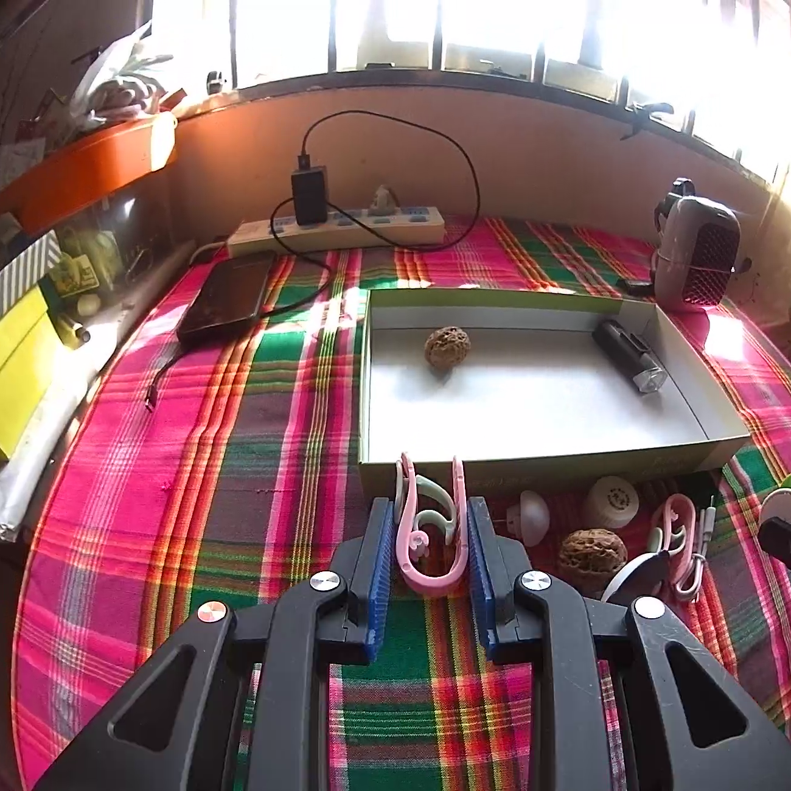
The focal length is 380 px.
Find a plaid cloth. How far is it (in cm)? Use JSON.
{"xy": [229, 493], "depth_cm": 17.8}
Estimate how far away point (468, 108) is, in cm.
37.1
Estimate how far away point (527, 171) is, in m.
0.441
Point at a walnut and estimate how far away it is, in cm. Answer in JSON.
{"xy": [449, 344], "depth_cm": 22.9}
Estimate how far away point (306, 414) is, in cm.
21.9
